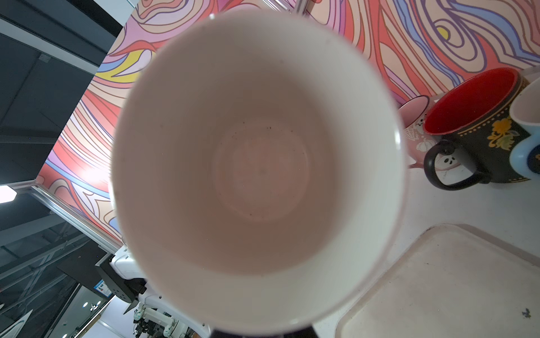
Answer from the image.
The distance between the lens and the spot at pixel 445,245 is 28 centimetres.
From where the picture was taken, the spot at pixel 246,313 is about 6 centimetres away.
Measured from the camera, the spot at pixel 382,326 is 29 centimetres away.
The range from the camera to the spot at pixel 67,142 is 70 centimetres.
From the look of it, the spot at pixel 178,31 is 67 centimetres from the camera.
The distance from the spot at pixel 404,18 to the spot at pixel 178,31 is 68 centimetres.
The spot at pixel 419,126 has a depth from the camera of 33 centimetres.
The estimated depth of the spot at pixel 404,18 from the camera is 45 centimetres.
